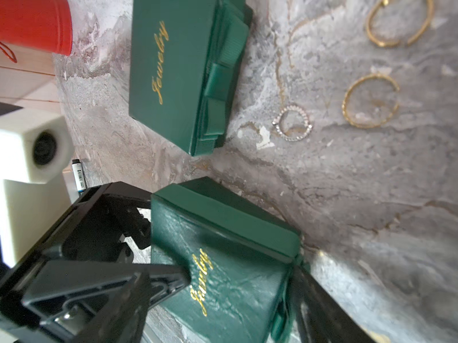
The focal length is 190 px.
[request] Does the extended centerline of the gripper come within 4 centimetres of the larger green Jewelry box located at (213, 233)? True or false?
[reply] true
